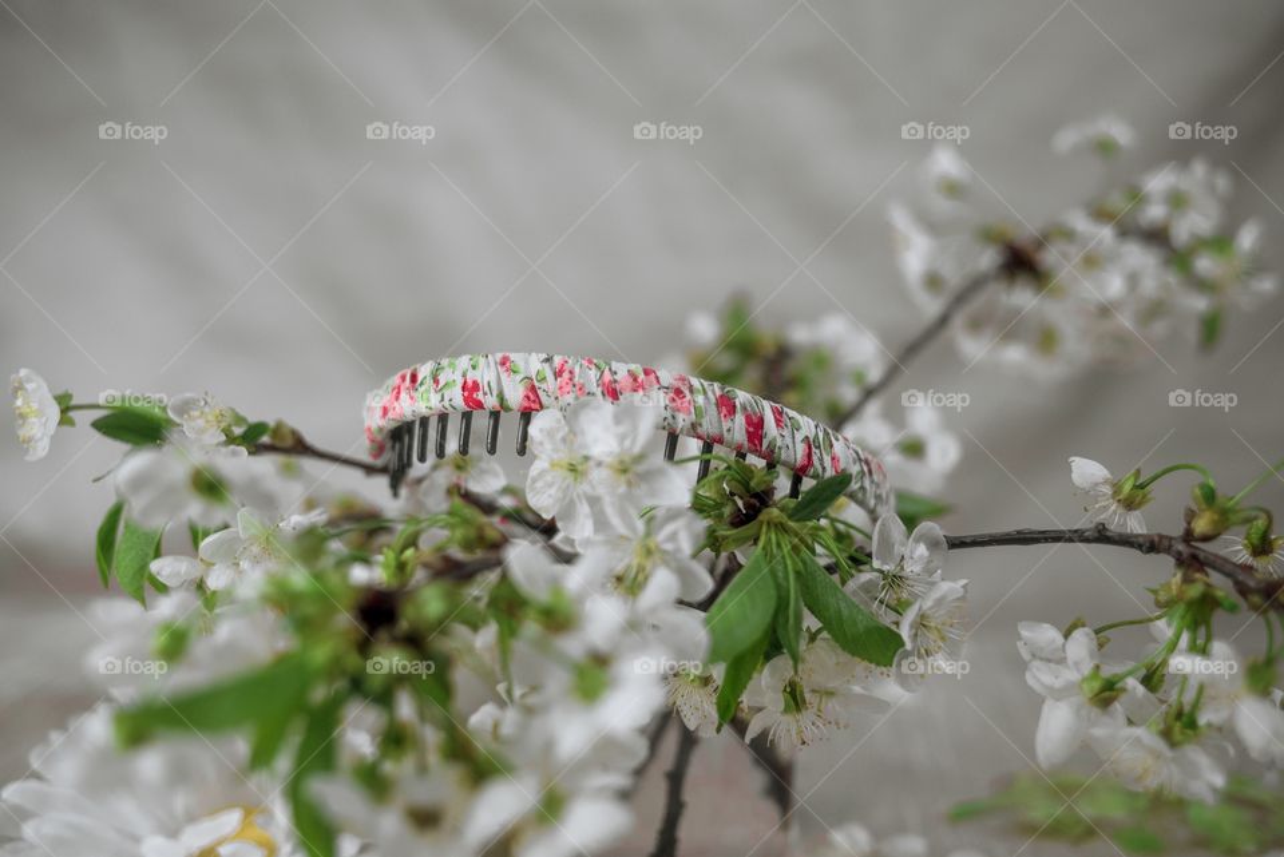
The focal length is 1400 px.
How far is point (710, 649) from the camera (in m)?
0.263
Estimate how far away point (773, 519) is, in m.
0.288
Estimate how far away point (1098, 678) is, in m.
0.294
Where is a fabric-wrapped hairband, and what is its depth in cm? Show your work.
Location: (610, 385)
Endpoints: (377, 389), (879, 461)
Apparent span = √((879 - 377)² + (461 - 389)²) = 507 px
Real span ≈ 11.5 cm
Distance from the camera = focal length × real span / apparent span = 1400 × 11.5 / 507 = 31.8 cm
